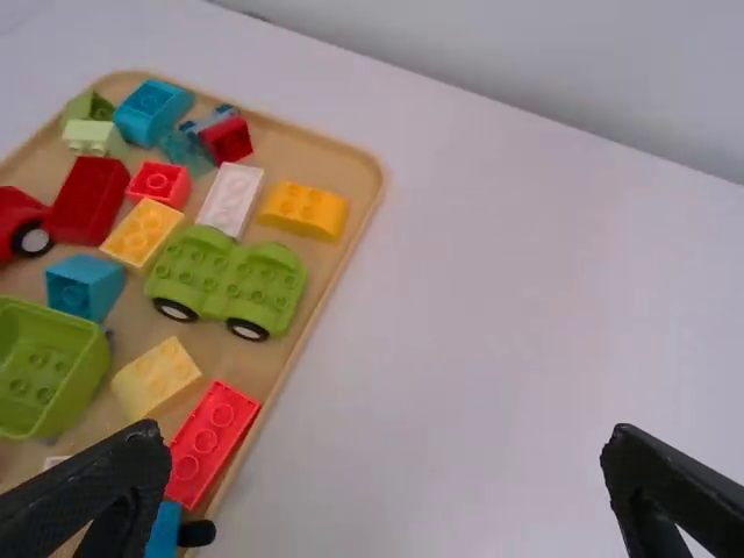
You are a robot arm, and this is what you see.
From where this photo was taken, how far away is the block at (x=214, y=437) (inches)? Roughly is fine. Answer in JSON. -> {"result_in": 10}
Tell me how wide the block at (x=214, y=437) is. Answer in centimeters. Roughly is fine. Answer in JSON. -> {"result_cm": 3}
